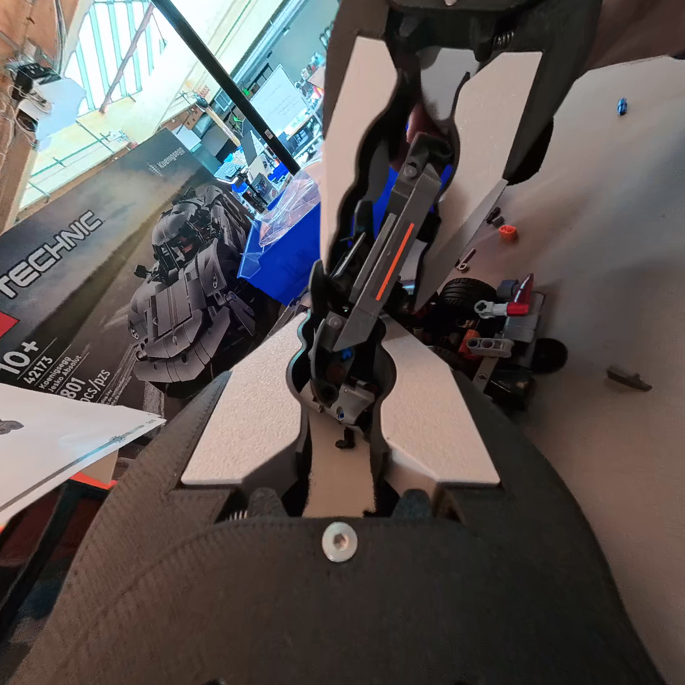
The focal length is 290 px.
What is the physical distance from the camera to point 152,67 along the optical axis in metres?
4.772

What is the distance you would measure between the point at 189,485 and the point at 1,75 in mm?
5756

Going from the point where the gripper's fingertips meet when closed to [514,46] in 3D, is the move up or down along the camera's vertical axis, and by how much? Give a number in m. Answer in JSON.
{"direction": "up", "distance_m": 0.092}

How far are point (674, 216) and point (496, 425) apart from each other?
0.688 feet

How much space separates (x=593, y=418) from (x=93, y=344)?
0.366 meters

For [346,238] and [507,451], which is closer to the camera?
[507,451]

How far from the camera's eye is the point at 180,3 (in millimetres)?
4022

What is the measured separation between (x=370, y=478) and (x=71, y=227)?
34.8 centimetres

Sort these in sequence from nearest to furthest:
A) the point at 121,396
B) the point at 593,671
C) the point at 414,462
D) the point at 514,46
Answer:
the point at 593,671, the point at 414,462, the point at 514,46, the point at 121,396

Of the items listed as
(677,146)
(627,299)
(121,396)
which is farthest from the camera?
(121,396)

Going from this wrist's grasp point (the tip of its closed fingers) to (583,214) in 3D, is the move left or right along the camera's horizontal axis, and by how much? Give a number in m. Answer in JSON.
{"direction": "right", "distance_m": 0.177}

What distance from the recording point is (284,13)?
440.7cm

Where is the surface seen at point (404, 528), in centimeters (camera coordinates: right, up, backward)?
(1.1, -3.3, -5.1)

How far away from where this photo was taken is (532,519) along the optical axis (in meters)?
0.056

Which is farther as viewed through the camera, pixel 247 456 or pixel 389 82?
pixel 389 82

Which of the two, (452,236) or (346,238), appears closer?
(452,236)

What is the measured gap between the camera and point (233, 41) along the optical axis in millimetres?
4531

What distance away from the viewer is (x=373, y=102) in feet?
0.406

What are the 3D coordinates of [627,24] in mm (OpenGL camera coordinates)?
(123, 138, -124)

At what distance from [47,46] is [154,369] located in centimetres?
505.5

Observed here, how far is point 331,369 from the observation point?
0.103 metres

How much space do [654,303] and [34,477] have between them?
29.7 cm

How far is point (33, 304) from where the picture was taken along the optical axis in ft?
0.760

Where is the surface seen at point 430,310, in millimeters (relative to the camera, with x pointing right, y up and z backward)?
(59, 21, -190)

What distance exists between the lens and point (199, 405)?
8.1cm

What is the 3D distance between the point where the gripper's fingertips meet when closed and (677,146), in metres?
0.260

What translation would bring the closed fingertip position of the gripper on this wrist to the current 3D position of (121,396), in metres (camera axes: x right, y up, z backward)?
(-0.200, -0.064, -0.108)
